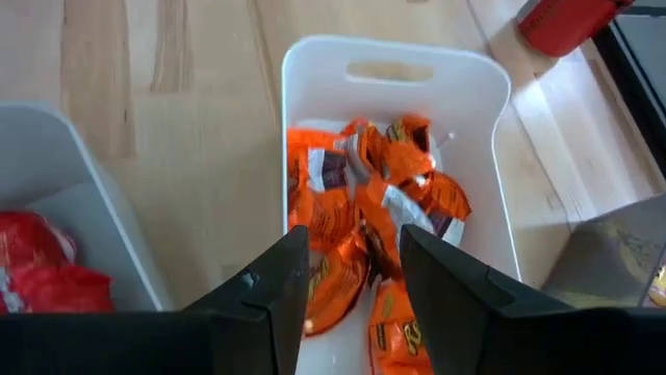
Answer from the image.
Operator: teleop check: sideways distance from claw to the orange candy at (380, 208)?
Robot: 17 millimetres to the right or so.
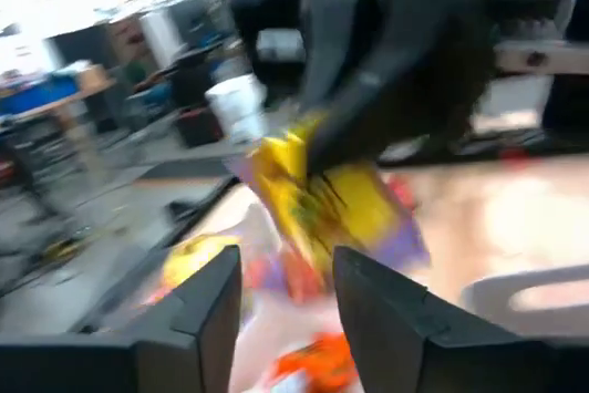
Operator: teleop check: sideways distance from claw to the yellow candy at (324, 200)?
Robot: 15 millimetres to the right or so.
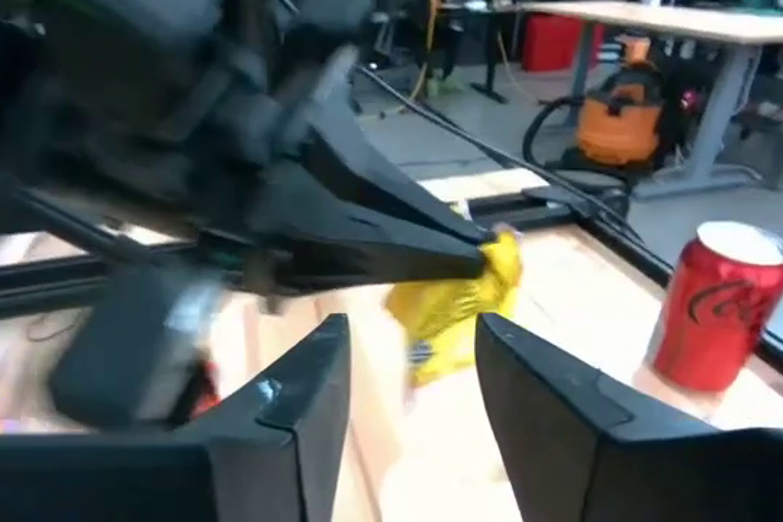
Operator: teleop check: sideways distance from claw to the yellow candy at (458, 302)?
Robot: 16 millimetres to the right or so.
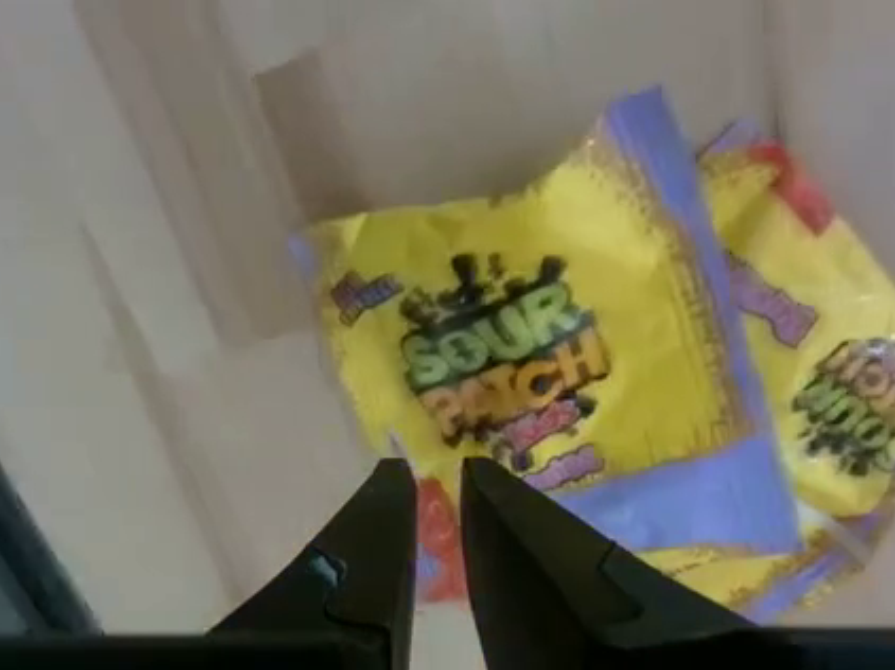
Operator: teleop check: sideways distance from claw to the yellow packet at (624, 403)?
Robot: 31 millimetres to the right or so.
